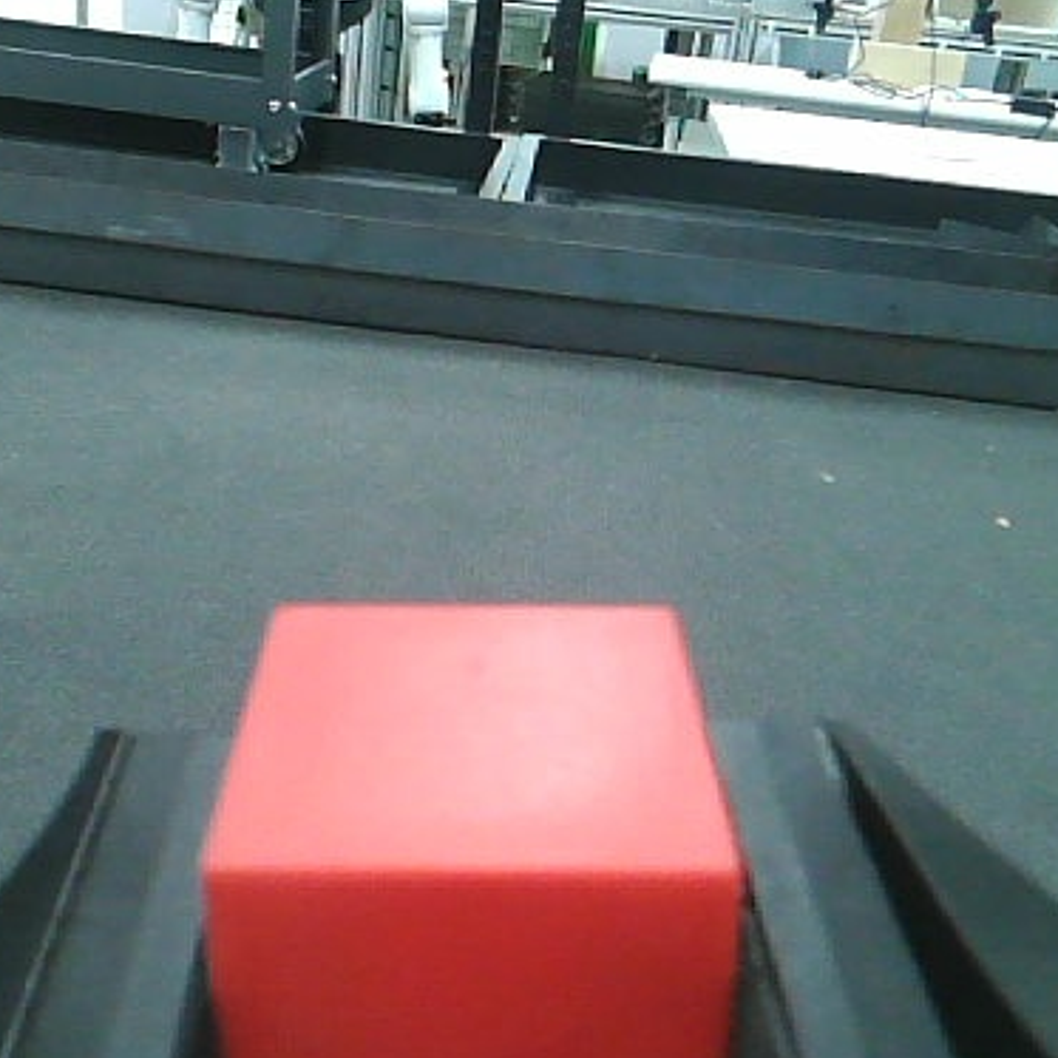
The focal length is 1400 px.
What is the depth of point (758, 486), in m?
0.776
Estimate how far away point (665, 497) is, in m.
0.753
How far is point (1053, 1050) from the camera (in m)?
0.068
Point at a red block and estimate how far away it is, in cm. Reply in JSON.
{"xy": [477, 875], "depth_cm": 8.2}
